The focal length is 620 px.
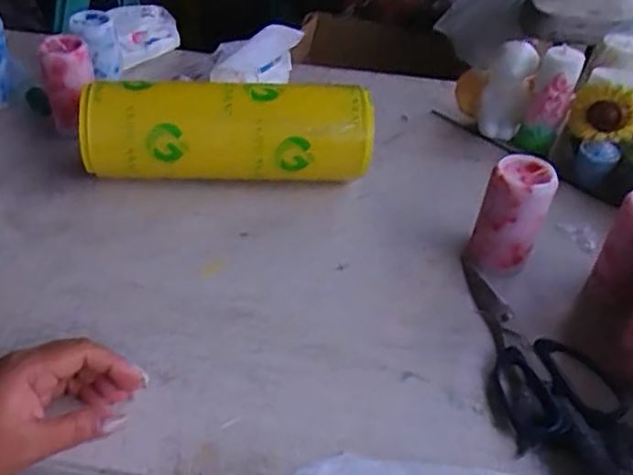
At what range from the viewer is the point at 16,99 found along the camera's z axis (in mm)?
686

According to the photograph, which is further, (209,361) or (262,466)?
(209,361)

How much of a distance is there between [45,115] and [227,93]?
25.4cm

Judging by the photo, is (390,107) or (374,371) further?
(390,107)

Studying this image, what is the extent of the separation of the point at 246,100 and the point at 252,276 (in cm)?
16.5

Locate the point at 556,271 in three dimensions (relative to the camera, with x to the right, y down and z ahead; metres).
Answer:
(0.213, 0.031, 0.564)

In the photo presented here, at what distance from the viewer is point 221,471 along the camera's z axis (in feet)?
1.274

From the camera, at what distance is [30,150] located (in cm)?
63.4

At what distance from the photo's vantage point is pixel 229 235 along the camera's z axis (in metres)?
0.560

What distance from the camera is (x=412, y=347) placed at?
0.480m

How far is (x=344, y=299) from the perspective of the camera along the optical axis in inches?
20.19

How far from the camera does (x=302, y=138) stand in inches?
22.38

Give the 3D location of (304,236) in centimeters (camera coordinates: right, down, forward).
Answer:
(-1.1, -0.1, 56.9)

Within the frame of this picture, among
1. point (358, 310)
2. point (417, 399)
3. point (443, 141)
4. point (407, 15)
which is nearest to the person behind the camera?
point (417, 399)

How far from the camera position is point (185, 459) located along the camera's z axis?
39.5 cm

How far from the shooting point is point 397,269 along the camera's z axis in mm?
557

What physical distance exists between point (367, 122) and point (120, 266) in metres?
0.263

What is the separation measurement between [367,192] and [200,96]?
196mm

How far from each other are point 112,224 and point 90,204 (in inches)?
1.36

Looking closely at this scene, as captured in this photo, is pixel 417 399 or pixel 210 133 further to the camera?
pixel 210 133

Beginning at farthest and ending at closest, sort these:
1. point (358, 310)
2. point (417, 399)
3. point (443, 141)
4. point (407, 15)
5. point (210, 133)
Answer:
point (407, 15), point (443, 141), point (210, 133), point (358, 310), point (417, 399)

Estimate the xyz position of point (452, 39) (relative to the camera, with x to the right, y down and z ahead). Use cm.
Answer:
(26.4, -38.3, 121.6)

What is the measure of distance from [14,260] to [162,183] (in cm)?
15.4
